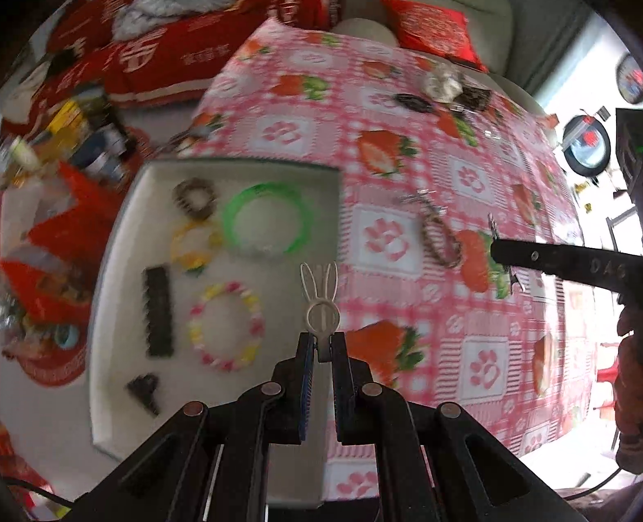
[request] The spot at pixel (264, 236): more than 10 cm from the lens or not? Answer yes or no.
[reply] yes
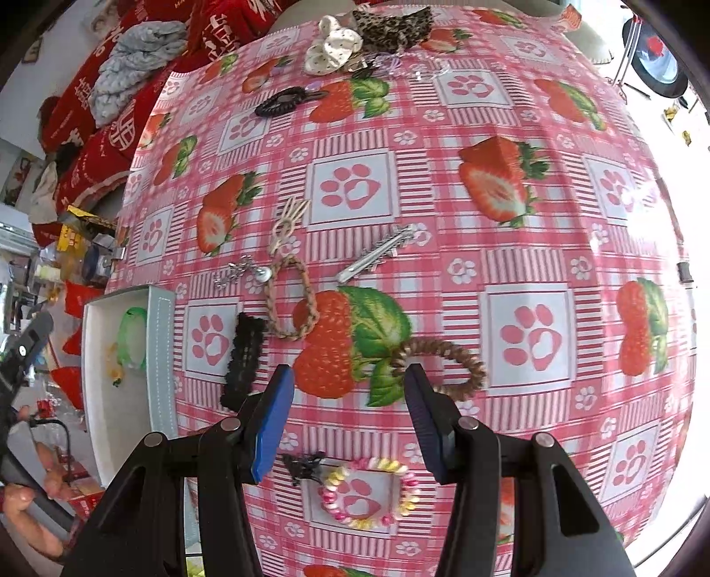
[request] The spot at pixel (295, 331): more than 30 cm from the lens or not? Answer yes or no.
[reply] no
